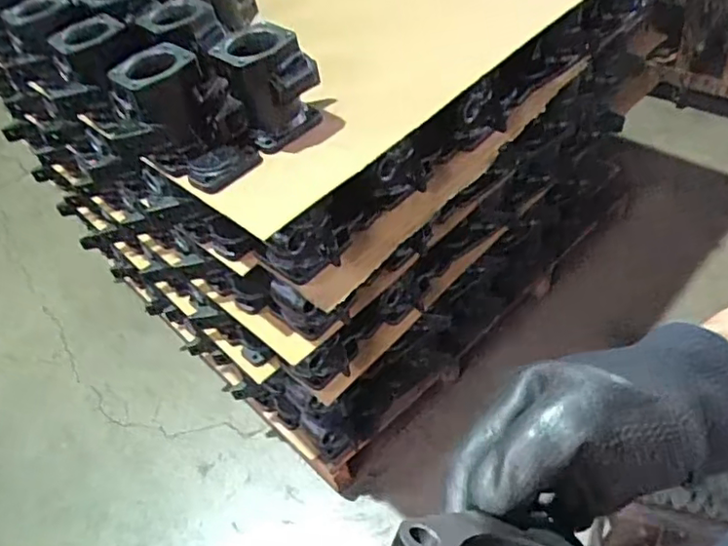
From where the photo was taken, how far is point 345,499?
1.27 meters

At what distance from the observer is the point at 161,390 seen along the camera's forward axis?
1545 millimetres

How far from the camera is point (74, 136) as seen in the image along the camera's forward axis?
1144 millimetres

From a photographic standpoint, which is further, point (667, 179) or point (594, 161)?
point (667, 179)

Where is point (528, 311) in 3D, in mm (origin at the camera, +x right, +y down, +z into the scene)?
(404, 94, 1497)

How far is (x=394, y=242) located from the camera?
35.39 inches

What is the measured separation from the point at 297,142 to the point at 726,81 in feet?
5.45

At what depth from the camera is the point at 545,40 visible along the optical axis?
1.06m

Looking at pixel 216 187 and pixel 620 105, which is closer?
pixel 216 187

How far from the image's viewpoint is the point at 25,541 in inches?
52.19

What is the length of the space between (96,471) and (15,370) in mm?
436

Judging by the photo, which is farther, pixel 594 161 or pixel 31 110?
pixel 594 161

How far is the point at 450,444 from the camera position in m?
1.42

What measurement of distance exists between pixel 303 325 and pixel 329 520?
525mm

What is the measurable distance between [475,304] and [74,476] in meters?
1.01

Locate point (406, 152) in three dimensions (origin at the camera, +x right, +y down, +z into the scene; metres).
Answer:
(0.062, -0.175, 0.886)

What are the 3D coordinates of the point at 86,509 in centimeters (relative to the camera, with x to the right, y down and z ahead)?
(-62.6, 53.2, 137.5)

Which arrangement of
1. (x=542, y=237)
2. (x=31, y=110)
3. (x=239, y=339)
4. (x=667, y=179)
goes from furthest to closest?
(x=667, y=179) > (x=542, y=237) > (x=31, y=110) > (x=239, y=339)

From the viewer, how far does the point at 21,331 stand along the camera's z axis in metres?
1.75

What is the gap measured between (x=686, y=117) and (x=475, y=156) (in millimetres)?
1232

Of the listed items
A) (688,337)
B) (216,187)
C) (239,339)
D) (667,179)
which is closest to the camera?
(688,337)

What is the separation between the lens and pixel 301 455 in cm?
132.5

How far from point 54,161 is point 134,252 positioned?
27.5 cm
